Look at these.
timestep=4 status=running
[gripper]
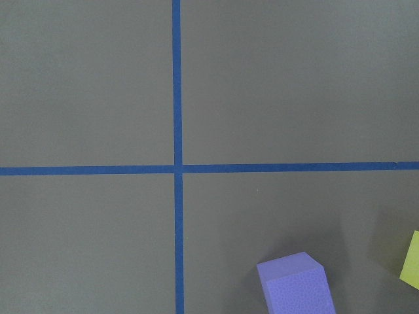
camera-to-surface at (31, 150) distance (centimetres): 37
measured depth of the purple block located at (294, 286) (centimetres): 31
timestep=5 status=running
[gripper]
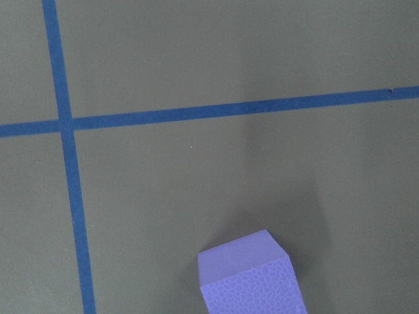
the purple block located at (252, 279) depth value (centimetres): 20
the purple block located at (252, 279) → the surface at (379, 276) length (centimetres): 14
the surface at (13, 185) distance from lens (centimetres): 24
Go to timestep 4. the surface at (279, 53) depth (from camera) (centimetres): 38
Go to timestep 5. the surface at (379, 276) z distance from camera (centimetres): 27
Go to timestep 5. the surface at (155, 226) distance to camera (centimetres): 25
